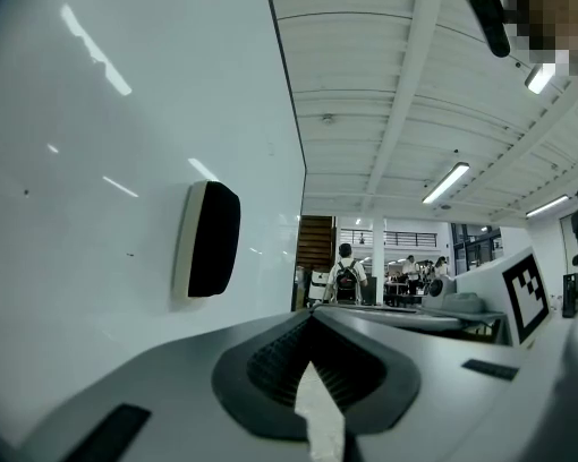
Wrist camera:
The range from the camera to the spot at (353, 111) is 1.73 m.
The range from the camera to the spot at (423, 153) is 1.98 m.
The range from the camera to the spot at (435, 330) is 0.07 m.
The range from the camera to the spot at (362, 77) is 1.29 m.
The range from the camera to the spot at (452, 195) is 2.50 m.
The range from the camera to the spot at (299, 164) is 0.73 m.
